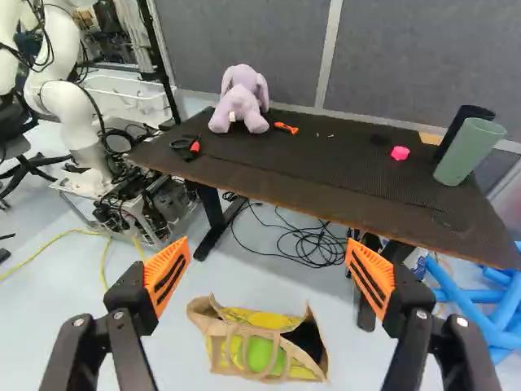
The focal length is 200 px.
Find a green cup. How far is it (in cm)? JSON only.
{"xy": [470, 151], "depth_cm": 48.4}
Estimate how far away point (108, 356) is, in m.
0.80
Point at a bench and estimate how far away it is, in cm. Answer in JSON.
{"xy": [326, 186], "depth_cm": 55.9}
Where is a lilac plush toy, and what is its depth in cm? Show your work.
Position in the image: (240, 107)
Opposite edges: (238, 64), (238, 120)
Span in pixels = 120 - 64 = 56 px
Real span ≈ 20.8 cm
Distance = focal length × real span / span in pixels = 200 × 20.8 / 56 = 74.3 cm
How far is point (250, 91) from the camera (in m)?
0.78
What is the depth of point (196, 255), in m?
1.11
